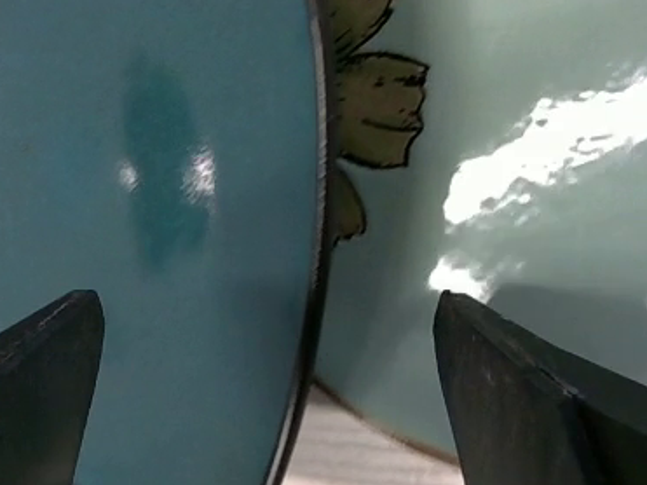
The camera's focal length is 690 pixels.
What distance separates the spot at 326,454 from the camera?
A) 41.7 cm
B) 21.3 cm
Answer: B
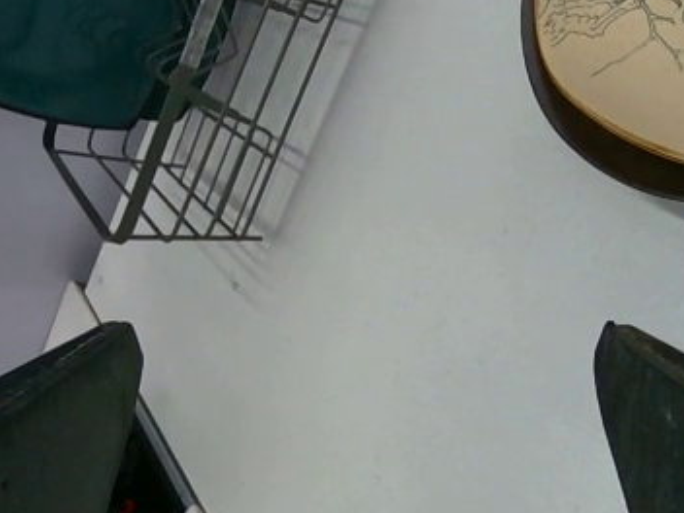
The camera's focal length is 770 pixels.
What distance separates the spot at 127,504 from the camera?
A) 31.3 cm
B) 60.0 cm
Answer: B
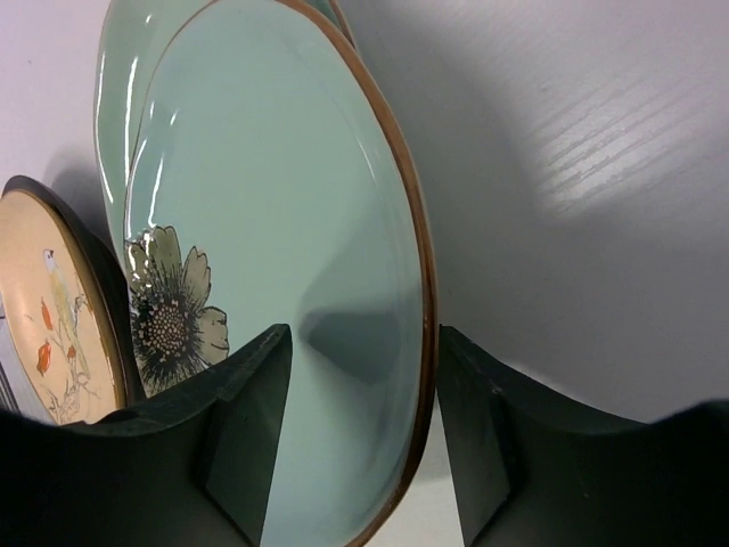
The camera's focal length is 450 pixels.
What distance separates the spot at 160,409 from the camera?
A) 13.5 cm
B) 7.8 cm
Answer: B
